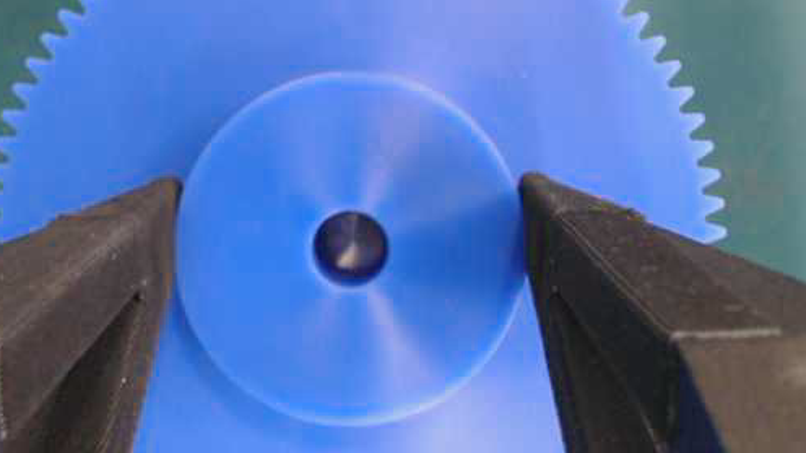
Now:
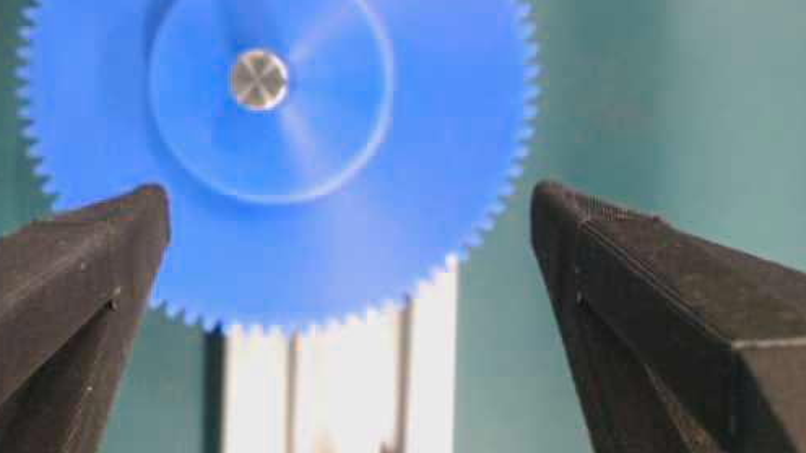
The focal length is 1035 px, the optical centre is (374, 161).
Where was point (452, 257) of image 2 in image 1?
hidden
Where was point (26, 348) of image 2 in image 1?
on the gripper
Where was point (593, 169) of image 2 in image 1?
[790, 223]
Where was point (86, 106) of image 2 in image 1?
hidden
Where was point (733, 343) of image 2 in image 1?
on the gripper
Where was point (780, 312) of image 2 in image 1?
on the gripper
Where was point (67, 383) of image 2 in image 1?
on the gripper
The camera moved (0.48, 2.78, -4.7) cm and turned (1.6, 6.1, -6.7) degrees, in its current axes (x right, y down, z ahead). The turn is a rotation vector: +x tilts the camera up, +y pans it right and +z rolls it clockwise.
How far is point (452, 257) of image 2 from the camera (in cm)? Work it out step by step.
Match in image 1: hidden, so can't triangulate
Depth by eye ~ 23.8 cm
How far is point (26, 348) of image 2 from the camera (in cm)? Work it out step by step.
Match in image 1: it moves with the camera, so can't triangulate
Depth by eye ~ 11.5 cm
